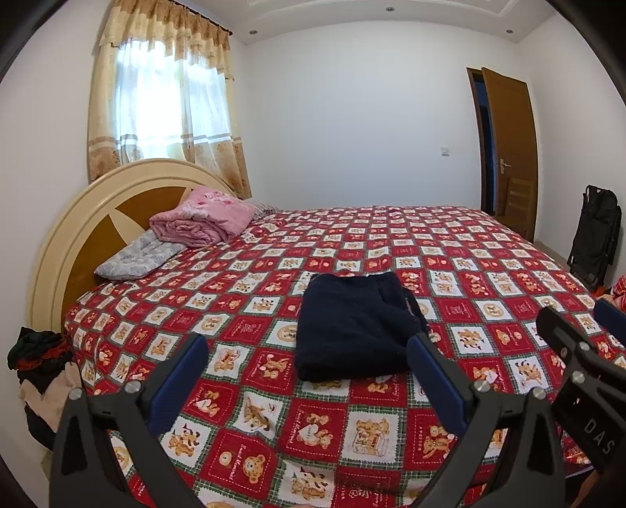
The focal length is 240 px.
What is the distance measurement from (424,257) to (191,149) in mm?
1562

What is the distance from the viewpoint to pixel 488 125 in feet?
5.178

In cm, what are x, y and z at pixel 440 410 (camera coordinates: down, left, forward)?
(6.0, -5.6, 7.5)

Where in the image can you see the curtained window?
(164, 113)

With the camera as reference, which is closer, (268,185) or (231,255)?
(231,255)

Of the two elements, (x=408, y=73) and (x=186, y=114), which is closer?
(x=186, y=114)

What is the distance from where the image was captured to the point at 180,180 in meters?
1.292

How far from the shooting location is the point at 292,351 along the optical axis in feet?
1.317

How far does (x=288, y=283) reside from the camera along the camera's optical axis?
63.4cm

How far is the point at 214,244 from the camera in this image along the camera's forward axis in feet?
3.559

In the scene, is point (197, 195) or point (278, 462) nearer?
point (278, 462)

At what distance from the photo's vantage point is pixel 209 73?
1344mm

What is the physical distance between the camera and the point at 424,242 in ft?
2.601

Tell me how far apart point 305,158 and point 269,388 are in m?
2.107

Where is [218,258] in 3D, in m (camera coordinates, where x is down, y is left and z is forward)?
(-0.036, 0.340, 0.894)

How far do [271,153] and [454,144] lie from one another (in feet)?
5.943

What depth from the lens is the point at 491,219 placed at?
39.93 inches

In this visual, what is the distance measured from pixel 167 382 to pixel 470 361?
1.320 feet
